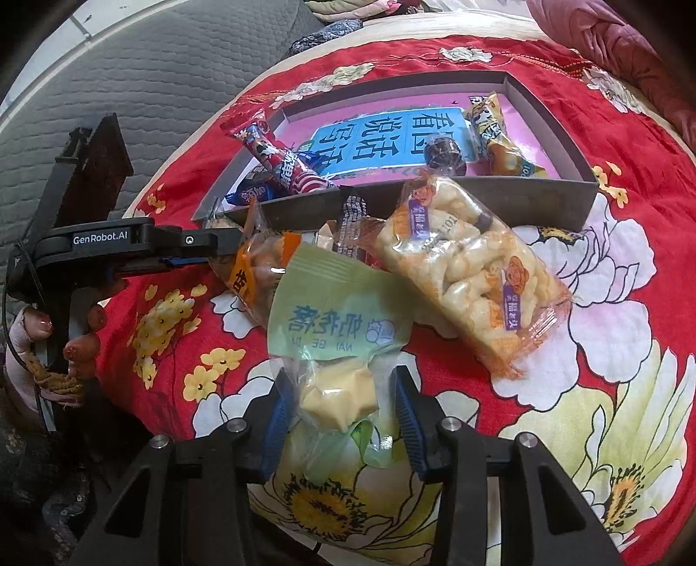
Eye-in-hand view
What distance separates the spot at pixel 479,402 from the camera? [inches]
Roughly 3.8 inches from the viewpoint.
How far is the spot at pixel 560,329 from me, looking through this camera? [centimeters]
9.4 centimeters or so.
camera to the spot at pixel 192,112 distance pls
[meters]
Estimated at 0.561 meters.
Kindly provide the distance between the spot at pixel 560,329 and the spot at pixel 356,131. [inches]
approx 9.7 inches
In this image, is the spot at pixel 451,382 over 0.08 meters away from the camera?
yes
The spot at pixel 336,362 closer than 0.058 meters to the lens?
no
